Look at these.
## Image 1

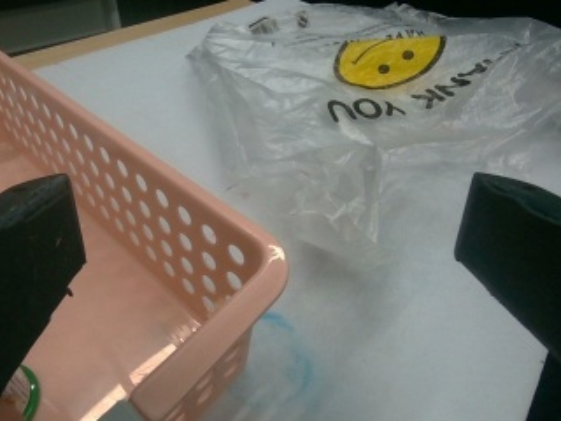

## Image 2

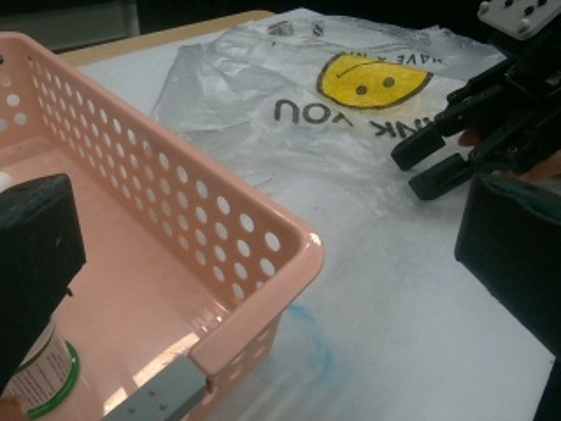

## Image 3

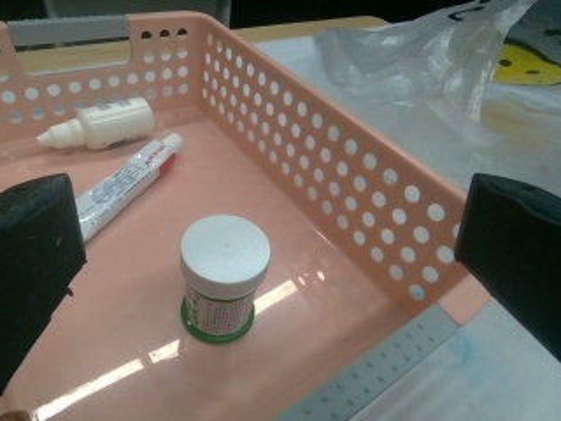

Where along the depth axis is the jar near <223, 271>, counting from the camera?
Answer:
15.9 cm
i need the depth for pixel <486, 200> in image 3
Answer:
7.9 cm
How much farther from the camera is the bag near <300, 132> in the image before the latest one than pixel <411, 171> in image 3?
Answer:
16.1 cm
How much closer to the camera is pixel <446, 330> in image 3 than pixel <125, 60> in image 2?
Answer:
32.3 cm
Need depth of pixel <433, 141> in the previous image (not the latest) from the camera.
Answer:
31.8 cm
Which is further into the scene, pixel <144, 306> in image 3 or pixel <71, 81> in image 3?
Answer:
pixel <71, 81> in image 3
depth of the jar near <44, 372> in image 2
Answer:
14.6 cm
